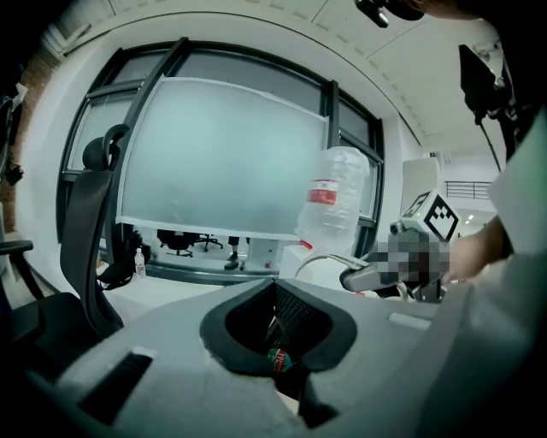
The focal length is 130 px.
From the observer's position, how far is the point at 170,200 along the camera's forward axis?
77.8 centimetres

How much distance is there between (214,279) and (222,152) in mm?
951

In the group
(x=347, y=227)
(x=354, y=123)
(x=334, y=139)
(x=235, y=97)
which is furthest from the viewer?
(x=354, y=123)

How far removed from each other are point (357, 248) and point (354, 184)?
1.513m

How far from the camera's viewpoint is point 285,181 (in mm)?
1038

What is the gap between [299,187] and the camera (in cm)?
108.4

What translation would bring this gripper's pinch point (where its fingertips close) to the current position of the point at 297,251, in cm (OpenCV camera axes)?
(10.2, 11.1, 46.6)

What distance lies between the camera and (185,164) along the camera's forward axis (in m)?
0.784

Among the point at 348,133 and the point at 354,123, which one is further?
the point at 354,123

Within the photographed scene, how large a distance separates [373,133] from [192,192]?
7.850 feet

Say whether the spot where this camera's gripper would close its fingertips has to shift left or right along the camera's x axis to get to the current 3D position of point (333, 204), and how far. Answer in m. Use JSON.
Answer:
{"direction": "right", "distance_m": 0.227}

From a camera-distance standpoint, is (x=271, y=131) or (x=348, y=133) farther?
(x=348, y=133)

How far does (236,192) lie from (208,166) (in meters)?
0.279

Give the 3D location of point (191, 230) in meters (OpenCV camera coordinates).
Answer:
(-0.598, 0.105, 0.848)

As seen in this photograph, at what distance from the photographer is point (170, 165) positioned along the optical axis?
0.747m

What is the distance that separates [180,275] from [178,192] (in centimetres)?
62.0

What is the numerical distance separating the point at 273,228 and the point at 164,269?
0.946 meters

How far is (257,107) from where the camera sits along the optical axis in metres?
0.887

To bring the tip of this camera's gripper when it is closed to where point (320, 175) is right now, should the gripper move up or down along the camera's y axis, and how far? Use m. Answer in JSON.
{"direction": "up", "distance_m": 0.225}

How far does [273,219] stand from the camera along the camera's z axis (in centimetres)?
104.1

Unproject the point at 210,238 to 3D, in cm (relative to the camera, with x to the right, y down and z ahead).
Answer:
(-139.3, 48.8, 266.1)

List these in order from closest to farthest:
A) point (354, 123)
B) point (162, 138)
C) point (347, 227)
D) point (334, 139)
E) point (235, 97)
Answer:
point (347, 227) < point (162, 138) < point (235, 97) < point (334, 139) < point (354, 123)

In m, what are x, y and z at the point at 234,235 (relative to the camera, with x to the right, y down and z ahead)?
(-0.300, 0.149, 0.956)

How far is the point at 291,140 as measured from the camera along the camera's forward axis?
3.323ft

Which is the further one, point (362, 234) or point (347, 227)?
point (362, 234)

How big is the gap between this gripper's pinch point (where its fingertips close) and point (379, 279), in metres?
0.125

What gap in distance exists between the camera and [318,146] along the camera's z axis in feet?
3.615
